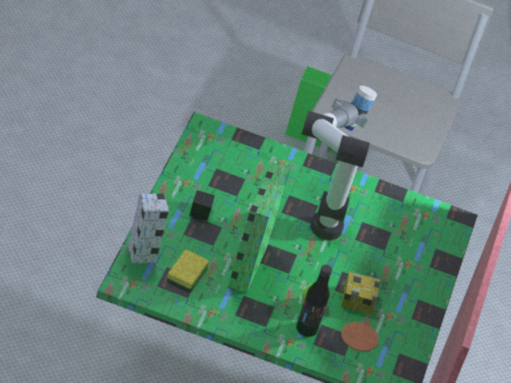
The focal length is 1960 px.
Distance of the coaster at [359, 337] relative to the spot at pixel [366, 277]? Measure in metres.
About 0.2 m.
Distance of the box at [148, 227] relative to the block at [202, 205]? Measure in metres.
About 0.3 m.
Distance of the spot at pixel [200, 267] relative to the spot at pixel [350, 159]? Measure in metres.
About 0.5 m.
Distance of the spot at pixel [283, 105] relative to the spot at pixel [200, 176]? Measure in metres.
About 1.7 m.
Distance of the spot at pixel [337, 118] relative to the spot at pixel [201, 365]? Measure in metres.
About 1.1 m.
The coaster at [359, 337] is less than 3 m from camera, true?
Nope.
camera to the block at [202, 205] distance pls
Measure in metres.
About 5.4 m.
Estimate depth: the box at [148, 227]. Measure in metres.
About 5.2 m.
